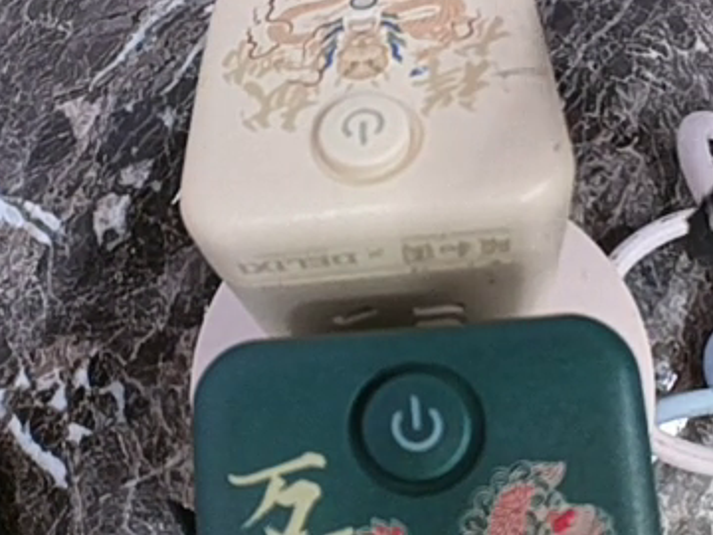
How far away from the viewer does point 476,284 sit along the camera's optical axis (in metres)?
0.101

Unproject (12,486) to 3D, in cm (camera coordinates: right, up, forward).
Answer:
(-10.4, -6.6, 18.1)

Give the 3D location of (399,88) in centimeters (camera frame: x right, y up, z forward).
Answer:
(0.6, 2.5, 9.4)

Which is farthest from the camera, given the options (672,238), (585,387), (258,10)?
(672,238)

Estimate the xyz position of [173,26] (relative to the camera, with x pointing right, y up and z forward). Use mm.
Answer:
(-61, 77, 207)

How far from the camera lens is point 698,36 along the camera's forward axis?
0.691 feet

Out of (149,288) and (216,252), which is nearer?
(216,252)

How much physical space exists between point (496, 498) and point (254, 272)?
1.82 inches

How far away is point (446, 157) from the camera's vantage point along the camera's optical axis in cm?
8.8

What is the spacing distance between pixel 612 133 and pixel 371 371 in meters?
0.157

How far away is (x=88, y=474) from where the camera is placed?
182 mm

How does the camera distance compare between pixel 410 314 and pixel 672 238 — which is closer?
pixel 410 314

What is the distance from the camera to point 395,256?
0.094 m

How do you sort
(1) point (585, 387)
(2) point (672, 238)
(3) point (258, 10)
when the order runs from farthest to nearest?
(2) point (672, 238) → (3) point (258, 10) → (1) point (585, 387)

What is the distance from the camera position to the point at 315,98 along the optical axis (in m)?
0.096

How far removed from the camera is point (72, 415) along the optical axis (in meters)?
0.185

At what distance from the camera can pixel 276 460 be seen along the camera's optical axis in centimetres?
7.7

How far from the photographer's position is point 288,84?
0.320 ft

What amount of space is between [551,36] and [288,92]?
143 mm

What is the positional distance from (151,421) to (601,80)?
17.5 centimetres

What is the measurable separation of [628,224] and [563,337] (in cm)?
13.5

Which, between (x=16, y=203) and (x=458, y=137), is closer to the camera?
(x=458, y=137)
